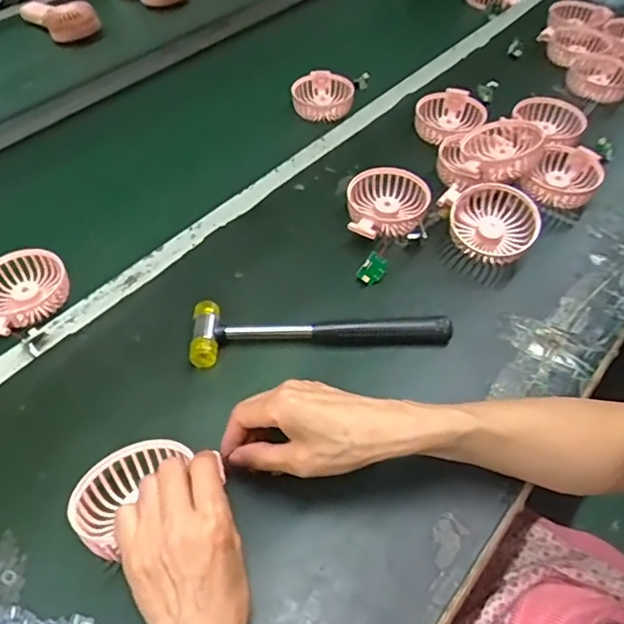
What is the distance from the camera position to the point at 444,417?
0.403 metres

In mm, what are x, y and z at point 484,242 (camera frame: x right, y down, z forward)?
(183, -74, 599)

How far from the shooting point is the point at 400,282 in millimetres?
573

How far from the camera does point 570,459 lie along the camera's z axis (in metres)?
0.411

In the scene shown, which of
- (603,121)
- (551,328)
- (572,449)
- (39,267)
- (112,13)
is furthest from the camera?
(112,13)

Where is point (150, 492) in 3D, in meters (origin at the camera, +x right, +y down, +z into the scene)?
(-0.103, 0.116, 0.362)

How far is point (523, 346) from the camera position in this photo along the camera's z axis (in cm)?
53.2

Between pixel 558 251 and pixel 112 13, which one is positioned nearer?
pixel 558 251

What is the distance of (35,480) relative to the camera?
1.451 ft

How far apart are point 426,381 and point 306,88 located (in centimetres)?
51.2

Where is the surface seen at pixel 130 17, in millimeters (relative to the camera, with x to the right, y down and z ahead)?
(-382, -620, 1188)

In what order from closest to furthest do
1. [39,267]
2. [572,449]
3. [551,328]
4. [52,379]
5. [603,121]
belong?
[572,449] < [52,379] < [551,328] < [39,267] < [603,121]

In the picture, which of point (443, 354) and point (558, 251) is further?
point (558, 251)

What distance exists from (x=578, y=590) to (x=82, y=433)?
0.458 m

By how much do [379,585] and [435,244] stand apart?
0.352m

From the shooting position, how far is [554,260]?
60.6cm

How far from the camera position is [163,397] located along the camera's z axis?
0.496 meters

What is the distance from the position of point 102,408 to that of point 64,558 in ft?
0.403

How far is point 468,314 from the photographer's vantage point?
545mm

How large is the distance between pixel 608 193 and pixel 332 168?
33.6cm

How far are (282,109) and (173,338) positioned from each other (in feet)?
1.465

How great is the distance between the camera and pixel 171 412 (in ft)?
1.598

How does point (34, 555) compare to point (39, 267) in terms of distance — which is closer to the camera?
point (34, 555)
